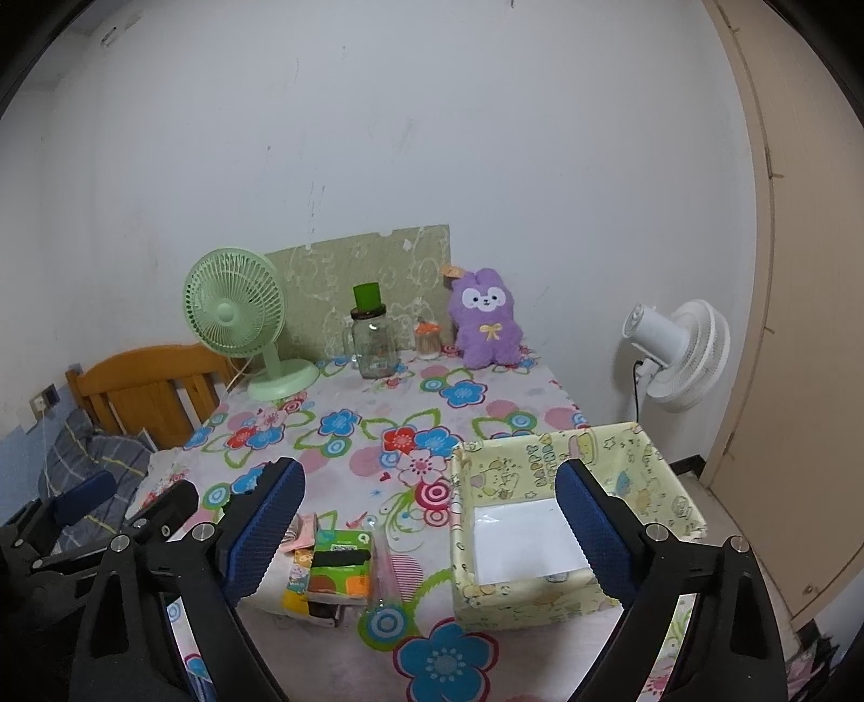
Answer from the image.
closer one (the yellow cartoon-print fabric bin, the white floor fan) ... the yellow cartoon-print fabric bin
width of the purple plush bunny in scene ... 5 inches
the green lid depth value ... 24 inches
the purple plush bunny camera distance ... 26 inches
